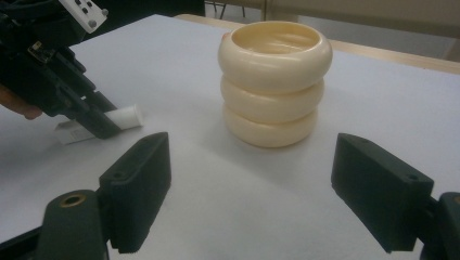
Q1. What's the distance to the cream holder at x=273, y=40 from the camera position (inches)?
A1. 9.8 in.

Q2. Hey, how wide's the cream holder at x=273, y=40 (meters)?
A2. 0.094 m.

